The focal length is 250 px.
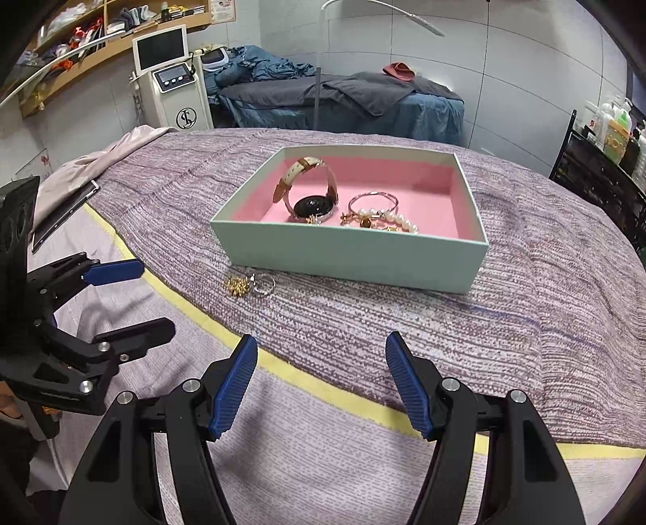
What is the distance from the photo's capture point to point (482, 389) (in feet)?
0.362

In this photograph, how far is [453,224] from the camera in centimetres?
20.8

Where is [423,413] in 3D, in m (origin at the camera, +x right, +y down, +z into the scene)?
(0.032, 0.045, 0.065)

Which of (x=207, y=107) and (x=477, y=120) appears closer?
(x=477, y=120)

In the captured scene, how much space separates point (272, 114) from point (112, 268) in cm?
120.8

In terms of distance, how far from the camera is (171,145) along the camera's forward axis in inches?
18.82

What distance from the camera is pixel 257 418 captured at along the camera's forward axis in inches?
4.68

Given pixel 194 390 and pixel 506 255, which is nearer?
pixel 194 390

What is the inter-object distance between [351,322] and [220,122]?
6.251 feet

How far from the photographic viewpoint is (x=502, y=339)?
0.422 ft

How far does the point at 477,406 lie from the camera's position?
0.063 metres

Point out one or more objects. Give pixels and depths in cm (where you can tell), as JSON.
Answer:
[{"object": "pearl bracelet", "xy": [398, 222]}, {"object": "wristwatch", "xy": [311, 194], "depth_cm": 27.0}, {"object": "open jewelry box", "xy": [351, 253], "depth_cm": 16.0}, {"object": "silver ring", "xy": [265, 285]}, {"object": "striped bedspread", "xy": [525, 323], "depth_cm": 13.0}, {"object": "thin bangle", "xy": [374, 200]}]

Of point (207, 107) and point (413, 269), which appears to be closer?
point (413, 269)

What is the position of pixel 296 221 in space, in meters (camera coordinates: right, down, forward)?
(-0.025, -0.049, 0.240)

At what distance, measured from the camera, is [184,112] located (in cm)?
104.6

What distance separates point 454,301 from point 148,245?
0.314 m

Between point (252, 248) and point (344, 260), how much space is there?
7.2 centimetres

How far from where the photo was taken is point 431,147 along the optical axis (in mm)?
337
